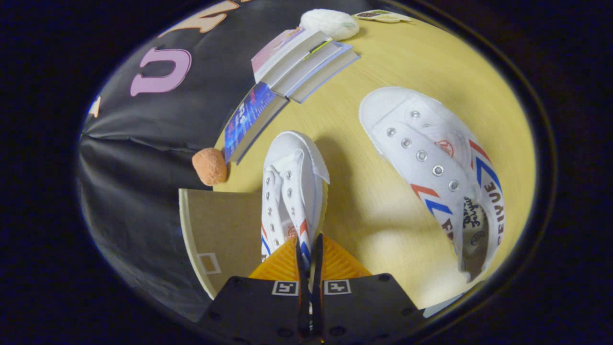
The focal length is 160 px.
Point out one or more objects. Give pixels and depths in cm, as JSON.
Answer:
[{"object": "orange rough-surfaced ball", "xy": [210, 166], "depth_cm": 44.5}, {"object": "pale yellow wooden table", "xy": [383, 211], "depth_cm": 17.4}, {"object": "storage box", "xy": [225, 230], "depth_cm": 21.8}]

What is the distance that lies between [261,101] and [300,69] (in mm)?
145

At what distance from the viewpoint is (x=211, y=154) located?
1.532 feet

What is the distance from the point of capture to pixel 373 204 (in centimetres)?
18.4

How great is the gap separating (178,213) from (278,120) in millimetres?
695

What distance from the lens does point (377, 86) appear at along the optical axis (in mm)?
180

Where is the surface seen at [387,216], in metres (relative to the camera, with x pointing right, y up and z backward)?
(0.093, -0.053, -0.169)

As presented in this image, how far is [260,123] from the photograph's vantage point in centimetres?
34.1

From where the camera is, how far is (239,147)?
389 millimetres

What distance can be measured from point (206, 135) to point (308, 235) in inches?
34.59

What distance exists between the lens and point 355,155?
0.21m

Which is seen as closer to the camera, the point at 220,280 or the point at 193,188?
the point at 220,280

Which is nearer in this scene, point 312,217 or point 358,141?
point 312,217

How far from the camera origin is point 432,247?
12.1 centimetres

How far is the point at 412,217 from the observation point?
0.484ft

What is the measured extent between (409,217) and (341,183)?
0.352ft

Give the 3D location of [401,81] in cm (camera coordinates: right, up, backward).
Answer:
(13.0, 16.0, -15.4)
